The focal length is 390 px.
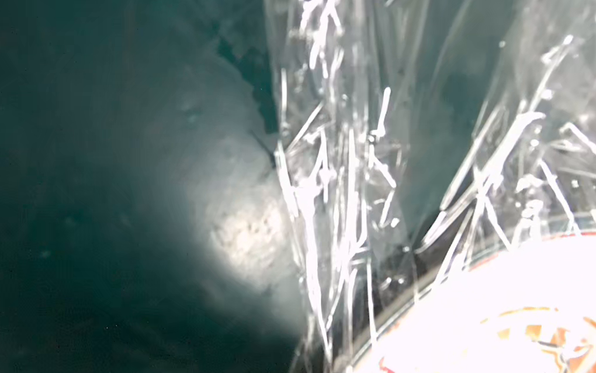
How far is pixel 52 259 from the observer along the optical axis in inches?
2.43

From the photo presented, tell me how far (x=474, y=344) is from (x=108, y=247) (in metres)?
0.10

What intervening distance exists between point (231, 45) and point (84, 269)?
4.1cm

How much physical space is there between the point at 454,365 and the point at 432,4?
0.294 feet

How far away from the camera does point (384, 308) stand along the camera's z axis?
0.10 metres

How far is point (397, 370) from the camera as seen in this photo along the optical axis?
0.10 metres

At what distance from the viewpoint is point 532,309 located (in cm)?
11.5

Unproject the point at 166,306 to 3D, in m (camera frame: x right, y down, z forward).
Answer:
(-0.024, 0.021, 0.073)

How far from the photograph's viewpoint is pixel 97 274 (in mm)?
66

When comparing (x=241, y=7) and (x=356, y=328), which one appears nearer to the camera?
(x=241, y=7)

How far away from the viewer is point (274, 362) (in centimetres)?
9.0

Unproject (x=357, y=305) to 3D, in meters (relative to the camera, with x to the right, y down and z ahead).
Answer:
(0.015, 0.027, 0.094)

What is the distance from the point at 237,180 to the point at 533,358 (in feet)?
0.36

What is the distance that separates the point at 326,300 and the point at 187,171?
0.04 metres

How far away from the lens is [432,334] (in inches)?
4.11

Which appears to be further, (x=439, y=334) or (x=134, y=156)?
(x=439, y=334)

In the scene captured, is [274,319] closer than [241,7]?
No

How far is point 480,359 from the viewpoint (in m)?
0.11

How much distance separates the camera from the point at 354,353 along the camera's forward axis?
0.319 ft

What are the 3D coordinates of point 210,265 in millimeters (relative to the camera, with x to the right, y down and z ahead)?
(-16, 14, 75)

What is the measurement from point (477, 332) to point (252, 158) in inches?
3.28
